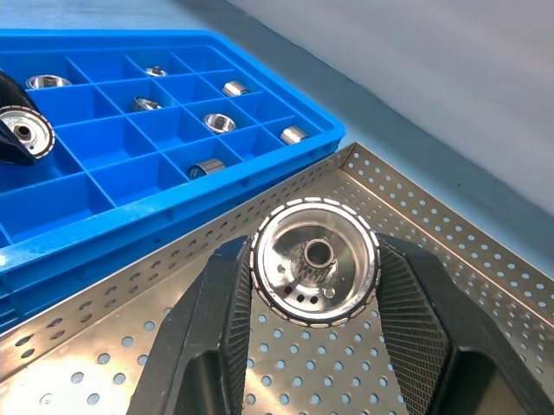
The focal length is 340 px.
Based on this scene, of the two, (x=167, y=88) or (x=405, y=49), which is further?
(x=405, y=49)

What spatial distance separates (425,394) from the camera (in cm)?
6.5

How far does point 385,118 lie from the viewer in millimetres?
655

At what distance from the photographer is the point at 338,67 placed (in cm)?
72.5

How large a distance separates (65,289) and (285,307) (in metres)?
0.169

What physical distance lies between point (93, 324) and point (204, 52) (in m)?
0.367

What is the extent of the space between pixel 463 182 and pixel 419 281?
1.946ft

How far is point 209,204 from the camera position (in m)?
0.253

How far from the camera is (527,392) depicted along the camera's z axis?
0.171 feet

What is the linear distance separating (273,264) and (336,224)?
2.1 centimetres

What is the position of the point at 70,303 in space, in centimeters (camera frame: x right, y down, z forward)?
(-10.6, 5.1, 17.7)

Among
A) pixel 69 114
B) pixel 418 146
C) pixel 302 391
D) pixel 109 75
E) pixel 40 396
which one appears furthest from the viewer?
pixel 418 146

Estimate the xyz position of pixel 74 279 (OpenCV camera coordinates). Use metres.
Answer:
(-0.117, 0.043, 0.199)

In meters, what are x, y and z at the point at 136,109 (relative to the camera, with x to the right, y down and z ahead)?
(-0.137, -0.099, 0.343)

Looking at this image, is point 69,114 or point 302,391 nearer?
point 302,391

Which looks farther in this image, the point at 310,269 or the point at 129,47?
the point at 129,47

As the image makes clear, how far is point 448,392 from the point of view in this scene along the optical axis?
6.1cm

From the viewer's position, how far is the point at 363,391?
235mm

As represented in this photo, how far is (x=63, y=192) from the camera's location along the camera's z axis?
0.231 m

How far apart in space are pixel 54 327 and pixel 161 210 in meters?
0.084

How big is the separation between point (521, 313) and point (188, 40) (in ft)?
1.581

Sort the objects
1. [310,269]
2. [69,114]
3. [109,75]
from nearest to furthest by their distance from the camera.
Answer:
[310,269] < [69,114] < [109,75]

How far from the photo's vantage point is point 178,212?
231 mm
